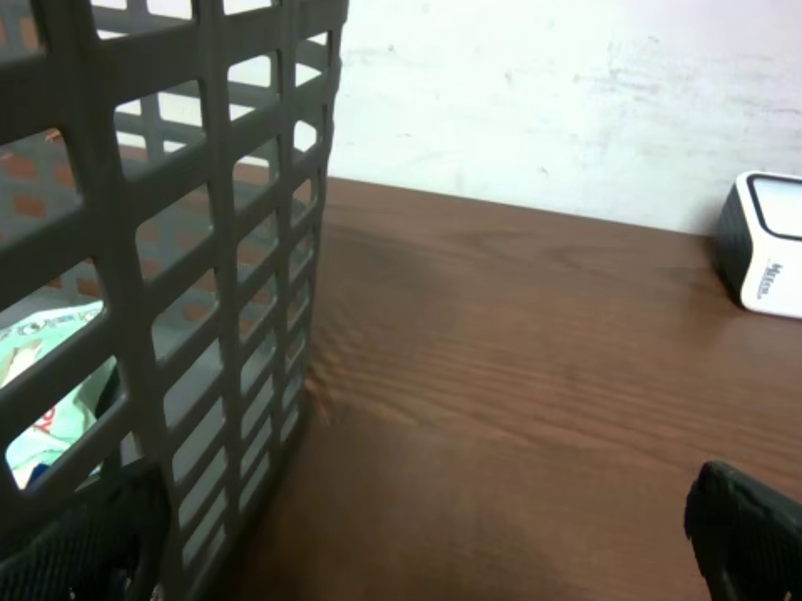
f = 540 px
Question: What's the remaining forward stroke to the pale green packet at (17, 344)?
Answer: about 6.7 inches

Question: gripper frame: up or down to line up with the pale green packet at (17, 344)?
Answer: down

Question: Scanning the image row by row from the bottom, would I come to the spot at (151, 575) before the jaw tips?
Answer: yes

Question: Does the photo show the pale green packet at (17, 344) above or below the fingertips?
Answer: above

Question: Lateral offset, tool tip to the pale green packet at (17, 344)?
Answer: 8.4 inches left

